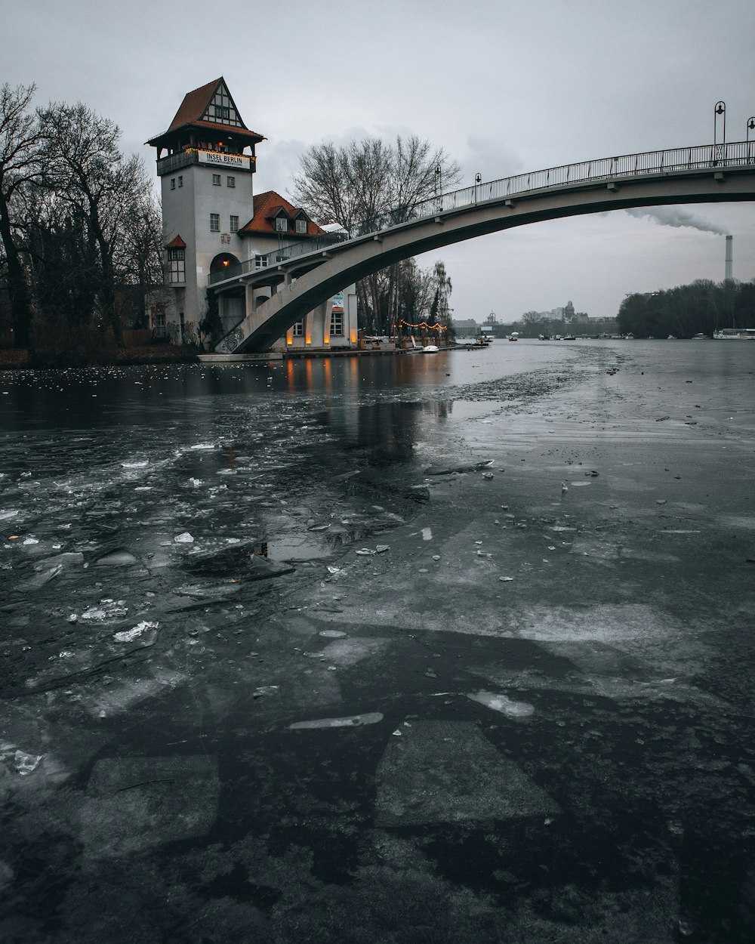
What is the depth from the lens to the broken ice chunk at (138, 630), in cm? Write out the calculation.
Edge pixels: (115, 641), (157, 622)
Real span parallel to the image plane ≈ 21.1 cm
Span in the image = √((157 − 115)² + (641 − 622)²) = 46 px
Focal length ≈ 760 px
Depth = focal length × real span ÷ span in the image = 760 × 21.1 ÷ 46 = 348.6 cm
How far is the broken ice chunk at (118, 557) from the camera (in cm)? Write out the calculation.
Edge pixels: (95, 562), (136, 559)
Real span parallel to the image plane ≈ 25.1 cm
Span in the image = √((136 − 95)² + (562 − 559)²) = 41 px
Depth = focal length × real span ÷ span in the image = 760 × 25.1 ÷ 41 = 465.3 cm
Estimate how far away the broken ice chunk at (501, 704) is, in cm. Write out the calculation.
Edge pixels: (467, 694), (531, 716)
Real span parallel to the image plane ≈ 24.4 cm
Span in the image = √((531 − 467)² + (716 − 694)²) = 68 px
Depth = focal length × real span ÷ span in the image = 760 × 24.4 ÷ 68 = 272.7 cm
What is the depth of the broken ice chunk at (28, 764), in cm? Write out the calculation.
Edge pixels: (13, 757), (43, 757)
Real span parallel to the image plane ≈ 9.4 cm
Span in the image = 43 − 13 = 30 px
Depth = focal length × real span ÷ span in the image = 760 × 9.4 ÷ 30 = 238.1 cm
